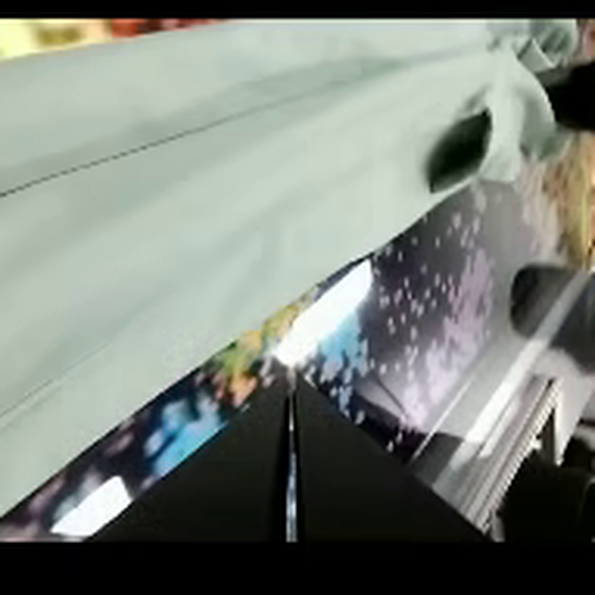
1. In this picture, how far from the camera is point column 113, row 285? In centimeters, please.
28.5 cm.
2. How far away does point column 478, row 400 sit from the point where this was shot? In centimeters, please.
70.2 cm.
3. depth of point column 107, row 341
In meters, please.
0.289 m.
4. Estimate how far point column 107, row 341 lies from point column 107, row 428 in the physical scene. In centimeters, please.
3.7 cm.
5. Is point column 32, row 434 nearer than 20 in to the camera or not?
Yes.
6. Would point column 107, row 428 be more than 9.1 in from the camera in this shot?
Yes.
